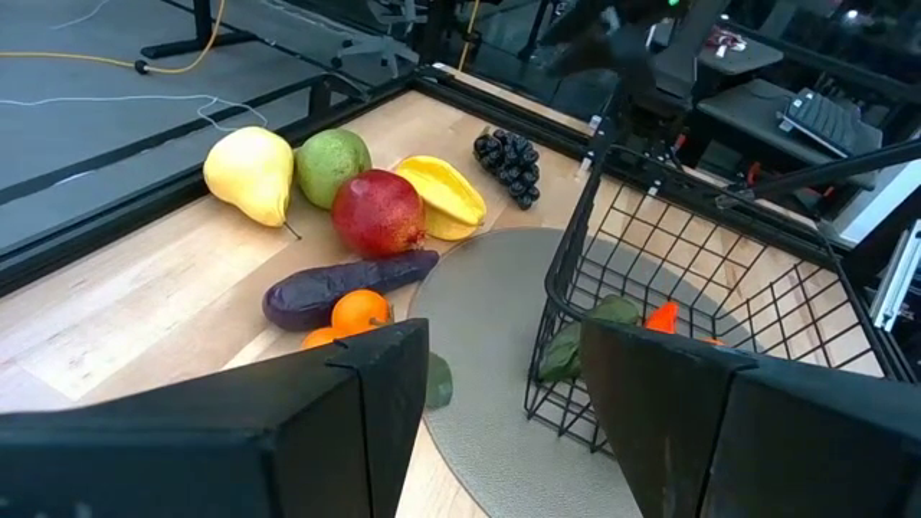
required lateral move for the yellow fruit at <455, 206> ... left
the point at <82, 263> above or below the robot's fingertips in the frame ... above
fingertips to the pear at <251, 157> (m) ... 0.209 left, then 0.002 up, then 0.340 forward
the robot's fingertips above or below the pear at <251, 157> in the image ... below
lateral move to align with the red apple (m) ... 0.088 left
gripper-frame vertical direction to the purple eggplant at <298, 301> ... down
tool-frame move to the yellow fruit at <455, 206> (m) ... 0.022 left, then 0.054 down, then 0.385 forward
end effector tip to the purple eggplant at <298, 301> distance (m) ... 0.285
